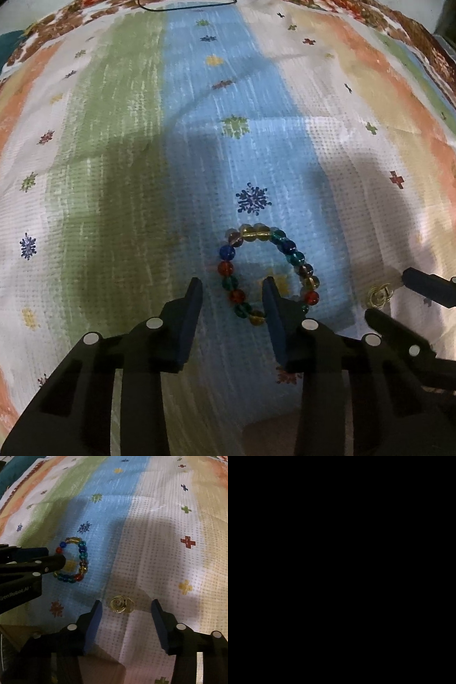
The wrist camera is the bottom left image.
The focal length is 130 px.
Measured along its longest side, the small gold ornament at <122, 604> is about 1.0 in.
The small gold ornament at <122, 604> is approximately 0.7 in in width.
In the real scene, the brown box at <100, 670> and the small gold ornament at <122, 604> are separated by 3.1 in, point to point.
